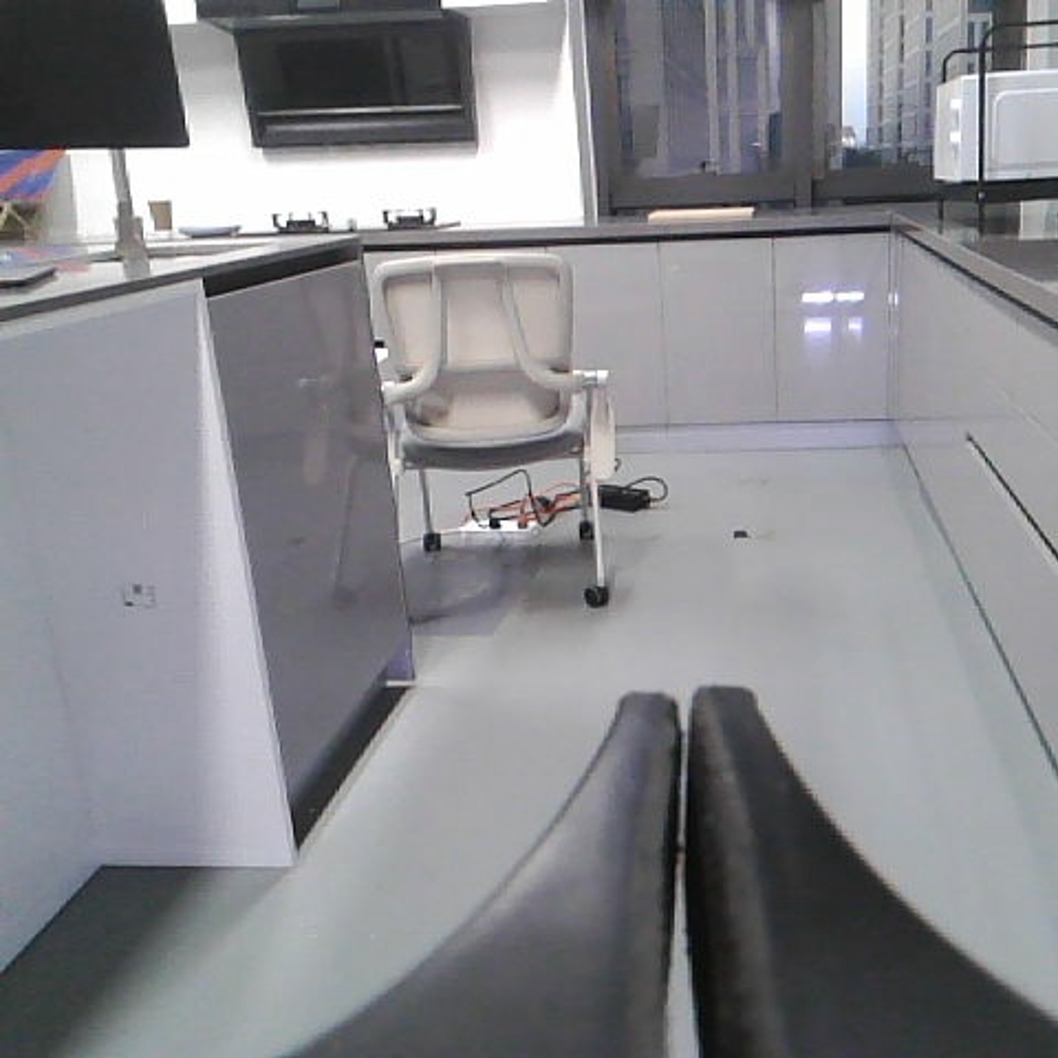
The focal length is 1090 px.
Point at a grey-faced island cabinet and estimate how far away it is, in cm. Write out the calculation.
Location: (311, 508)
Opposite edges: (204, 263), (204, 865)
Size in pixels = 865 - 263 = 602 px
Actual size ≈ 92.8 cm
Depth = focal length * actual size / size in pixels = 1090 * 92.8 / 602 = 168.0 cm
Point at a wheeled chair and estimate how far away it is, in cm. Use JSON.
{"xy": [497, 375], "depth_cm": 249.9}
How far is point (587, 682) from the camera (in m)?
2.230
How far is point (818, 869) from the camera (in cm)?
8.2
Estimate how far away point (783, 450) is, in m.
3.887
